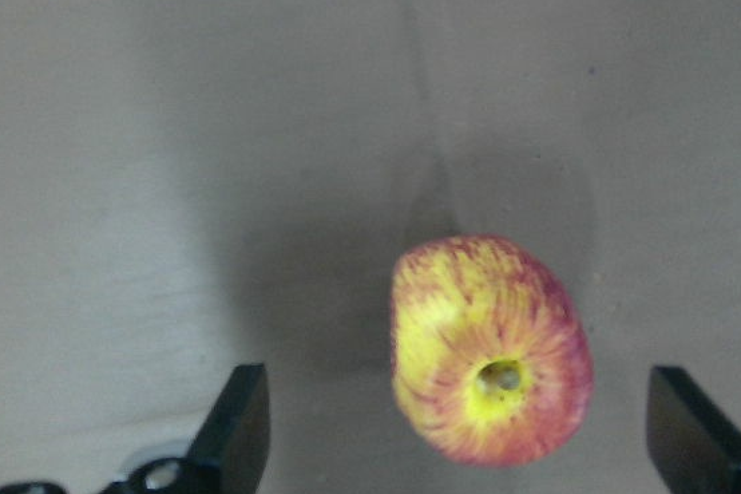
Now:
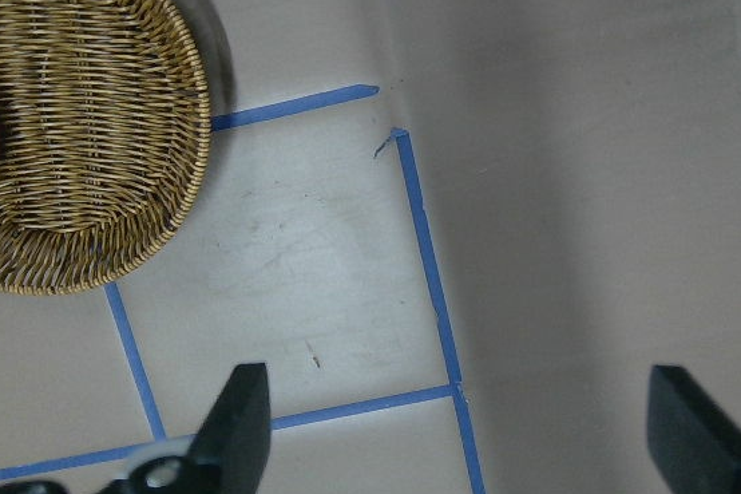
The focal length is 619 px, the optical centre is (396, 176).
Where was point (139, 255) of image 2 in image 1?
out of view
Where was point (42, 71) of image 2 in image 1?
out of view
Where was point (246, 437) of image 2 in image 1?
on the gripper
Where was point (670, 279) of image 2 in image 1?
out of view
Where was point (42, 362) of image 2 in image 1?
out of view
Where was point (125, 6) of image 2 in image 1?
out of view
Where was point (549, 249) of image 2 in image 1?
out of view
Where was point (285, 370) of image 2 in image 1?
out of view
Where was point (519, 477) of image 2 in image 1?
out of view
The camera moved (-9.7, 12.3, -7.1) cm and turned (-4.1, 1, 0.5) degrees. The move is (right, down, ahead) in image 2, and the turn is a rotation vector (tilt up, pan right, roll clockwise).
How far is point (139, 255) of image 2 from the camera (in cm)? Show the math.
Same point in image 1: out of view, so can't triangulate
Depth by eye ≈ 41.0 cm
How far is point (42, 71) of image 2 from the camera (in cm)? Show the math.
Same point in image 1: out of view, so can't triangulate
Depth by eye ≈ 40.9 cm
